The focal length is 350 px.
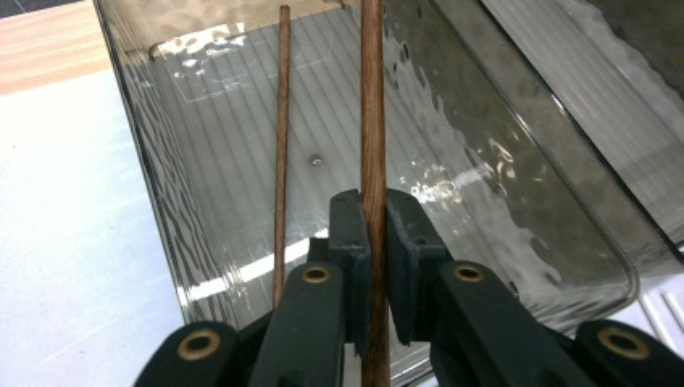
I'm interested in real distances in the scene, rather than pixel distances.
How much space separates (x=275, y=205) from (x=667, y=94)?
300mm

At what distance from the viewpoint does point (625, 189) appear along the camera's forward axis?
0.470ft

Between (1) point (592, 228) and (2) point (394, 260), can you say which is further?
(1) point (592, 228)

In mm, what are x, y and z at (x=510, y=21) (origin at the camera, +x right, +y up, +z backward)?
(136, 138, -279)

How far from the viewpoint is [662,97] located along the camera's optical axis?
26.0 centimetres

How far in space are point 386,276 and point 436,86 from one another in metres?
0.142

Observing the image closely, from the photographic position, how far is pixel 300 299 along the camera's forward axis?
6.5 cm

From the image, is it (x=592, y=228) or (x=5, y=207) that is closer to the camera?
(x=592, y=228)

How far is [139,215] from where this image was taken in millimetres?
201

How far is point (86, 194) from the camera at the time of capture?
20.3cm

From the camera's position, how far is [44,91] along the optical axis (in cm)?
22.7

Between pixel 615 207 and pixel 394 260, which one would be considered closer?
pixel 394 260

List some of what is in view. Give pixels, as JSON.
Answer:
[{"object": "brown wooden chopstick", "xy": [371, 113]}]

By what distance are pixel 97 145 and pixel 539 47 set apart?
1.058 ft

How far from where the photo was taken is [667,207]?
0.748 feet

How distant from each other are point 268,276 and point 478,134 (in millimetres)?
135

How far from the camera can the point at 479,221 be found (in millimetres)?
210

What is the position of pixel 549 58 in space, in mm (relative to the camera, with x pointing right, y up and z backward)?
(160, 104, -268)
